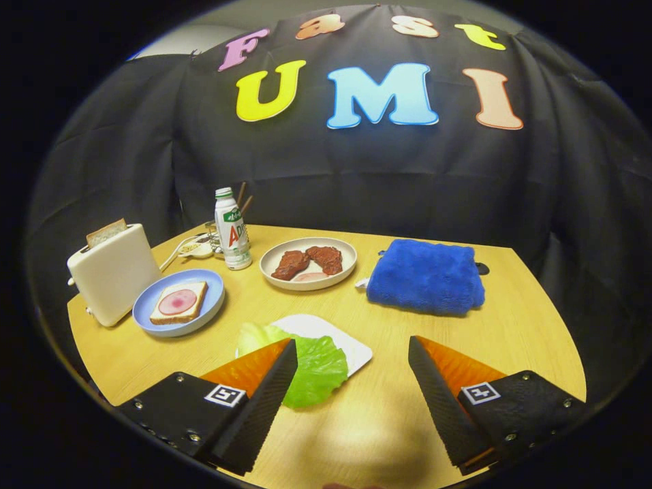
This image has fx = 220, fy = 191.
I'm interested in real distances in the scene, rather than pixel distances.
Report the point-to-point distance between the spot at (264, 178) and the spot at (392, 173).

around 44.4 cm

What depth would a depth sensor at the camera report for the spot at (264, 178)?

around 73.6 cm

Compare the depth of the spot at (251, 127) and the spot at (392, 173); which is closer to the camera?

the spot at (392, 173)

In three-dimensional space, how far apart are the spot at (251, 127) and the spot at (233, 117)?

around 12.9 cm

